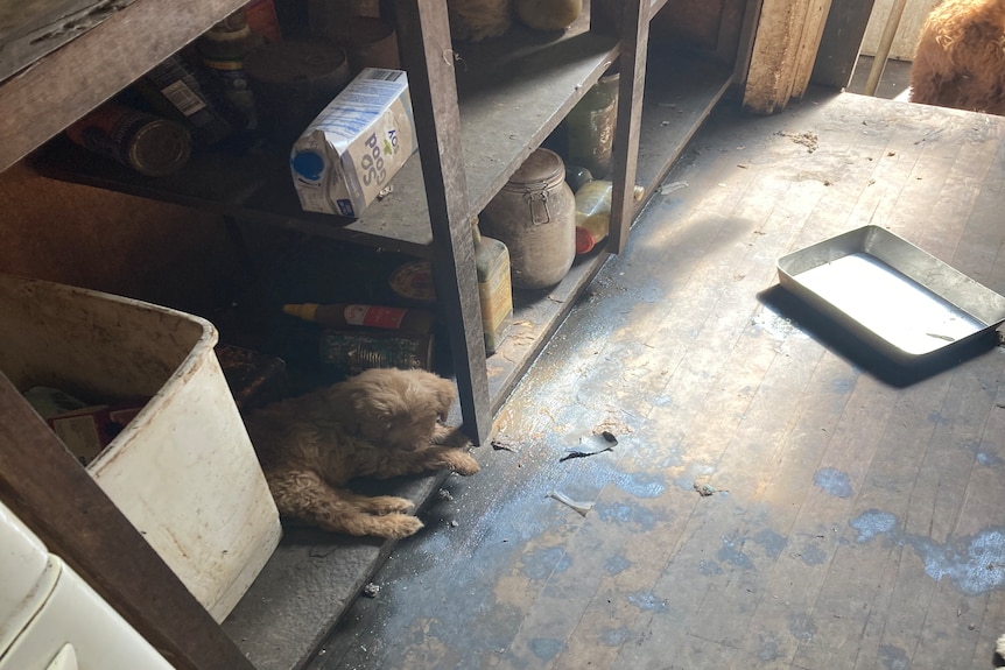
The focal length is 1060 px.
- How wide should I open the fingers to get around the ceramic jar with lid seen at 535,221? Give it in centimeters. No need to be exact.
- Close to 14 centimeters.
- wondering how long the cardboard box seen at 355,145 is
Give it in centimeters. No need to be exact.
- 19 centimeters, roughly.
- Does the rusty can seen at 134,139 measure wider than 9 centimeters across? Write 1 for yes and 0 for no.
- 0
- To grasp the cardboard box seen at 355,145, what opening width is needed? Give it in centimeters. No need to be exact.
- The cardboard box seen at 355,145: about 11 centimeters.
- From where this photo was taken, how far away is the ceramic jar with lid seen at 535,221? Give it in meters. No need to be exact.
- The ceramic jar with lid seen at 535,221 sits about 1.54 meters away.
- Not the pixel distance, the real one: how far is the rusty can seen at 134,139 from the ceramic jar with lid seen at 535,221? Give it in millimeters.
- About 573 millimeters.
